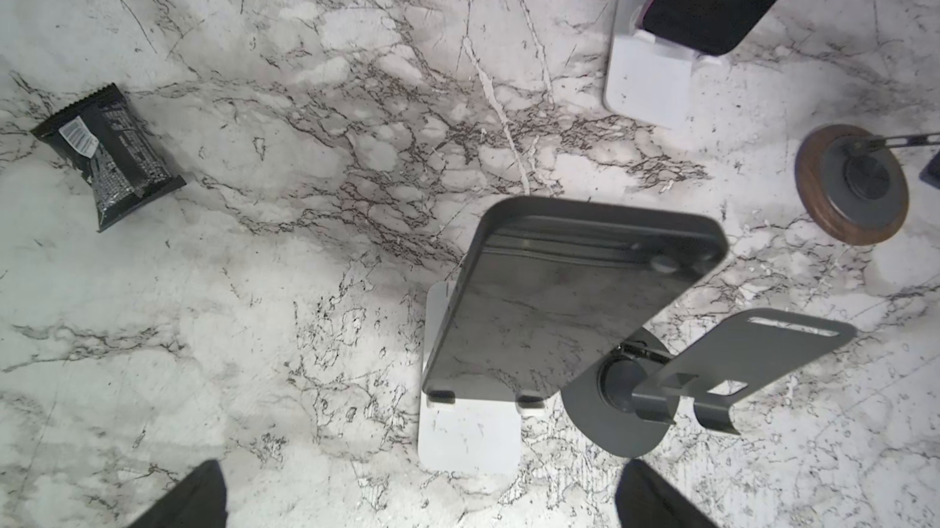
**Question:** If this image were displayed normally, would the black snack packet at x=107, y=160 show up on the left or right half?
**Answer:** Left.

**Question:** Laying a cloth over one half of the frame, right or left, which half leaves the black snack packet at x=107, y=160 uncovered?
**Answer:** Right.

